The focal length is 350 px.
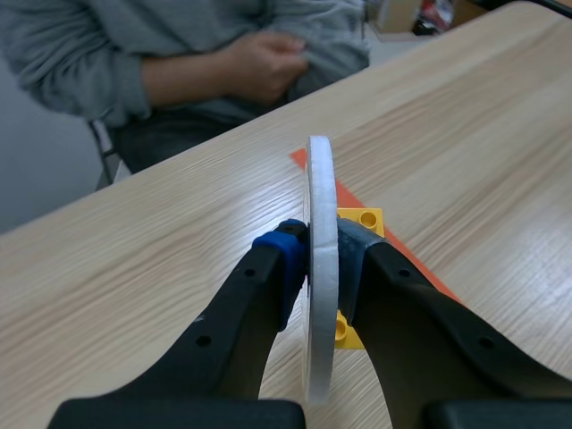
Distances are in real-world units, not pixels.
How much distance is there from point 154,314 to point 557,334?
0.308 m

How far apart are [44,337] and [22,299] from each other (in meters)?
0.038

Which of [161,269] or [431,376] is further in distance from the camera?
[161,269]

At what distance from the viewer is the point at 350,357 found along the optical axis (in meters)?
0.251

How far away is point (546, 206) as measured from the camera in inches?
13.27

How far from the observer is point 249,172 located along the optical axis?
34.2cm

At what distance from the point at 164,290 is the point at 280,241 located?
17.2cm

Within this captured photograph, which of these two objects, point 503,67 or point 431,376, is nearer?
point 431,376

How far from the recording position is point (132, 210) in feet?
1.020

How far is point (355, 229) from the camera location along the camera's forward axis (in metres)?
0.148

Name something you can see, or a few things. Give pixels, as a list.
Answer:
- yellow brick (360, 221)

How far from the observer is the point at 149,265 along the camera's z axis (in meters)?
0.282

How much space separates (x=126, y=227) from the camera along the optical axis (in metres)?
0.301

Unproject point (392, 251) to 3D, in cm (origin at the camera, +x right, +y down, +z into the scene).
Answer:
(3.8, 1.1, 12.8)

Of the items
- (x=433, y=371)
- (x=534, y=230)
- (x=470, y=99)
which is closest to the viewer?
(x=433, y=371)

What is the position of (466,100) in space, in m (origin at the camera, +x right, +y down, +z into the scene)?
(0.215, -0.148, 0.424)

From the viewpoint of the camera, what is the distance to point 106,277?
0.275 meters

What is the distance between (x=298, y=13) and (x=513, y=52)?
1.014ft
